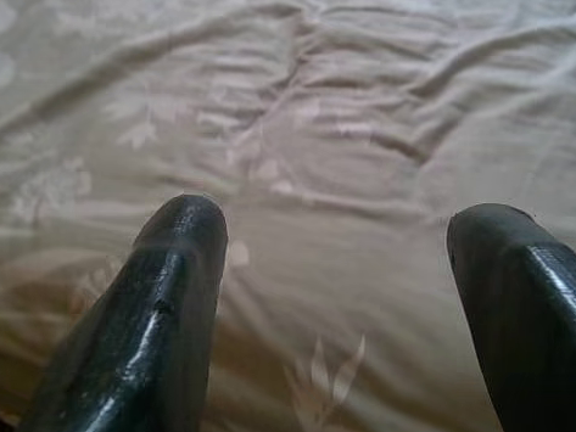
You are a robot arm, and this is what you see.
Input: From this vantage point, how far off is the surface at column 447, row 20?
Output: 49.0 cm
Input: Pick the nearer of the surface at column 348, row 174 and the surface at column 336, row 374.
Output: The surface at column 336, row 374
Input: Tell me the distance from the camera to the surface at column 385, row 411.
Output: 29.3 cm
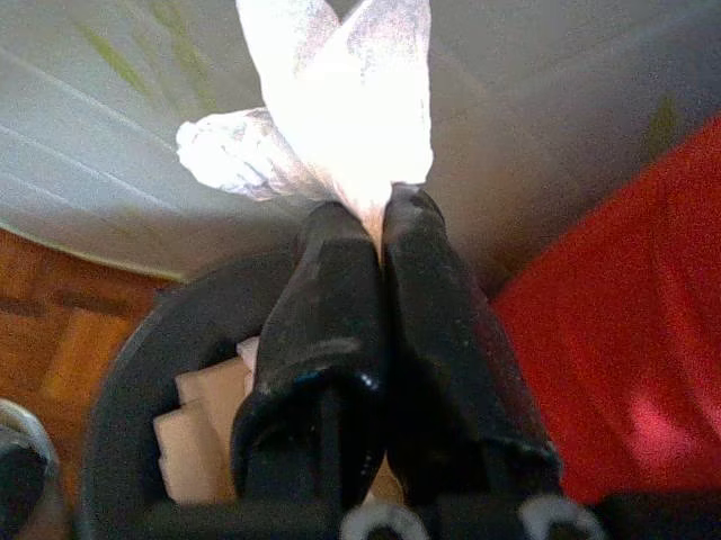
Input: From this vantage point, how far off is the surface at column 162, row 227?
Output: 48.1 cm
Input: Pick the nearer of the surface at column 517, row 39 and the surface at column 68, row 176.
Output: The surface at column 517, row 39
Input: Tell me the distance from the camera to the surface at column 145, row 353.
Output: 35.4 cm
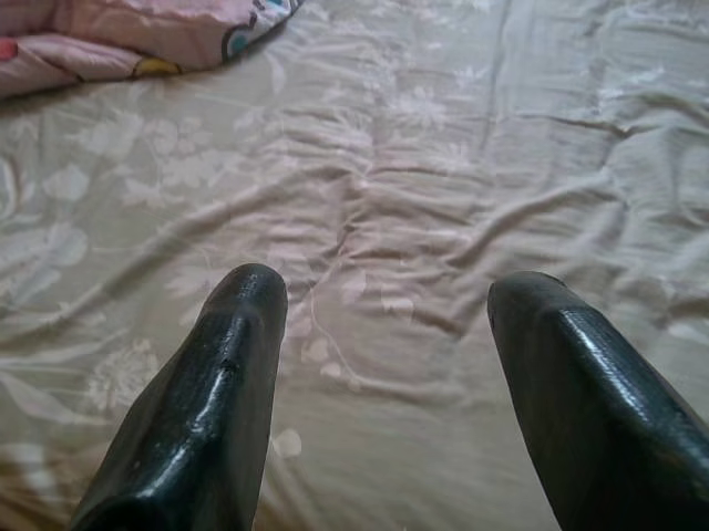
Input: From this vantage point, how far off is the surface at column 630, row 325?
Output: 38.4 cm
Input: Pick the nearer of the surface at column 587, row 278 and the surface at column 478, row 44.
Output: The surface at column 587, row 278
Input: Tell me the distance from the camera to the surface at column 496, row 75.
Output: 62.3 cm
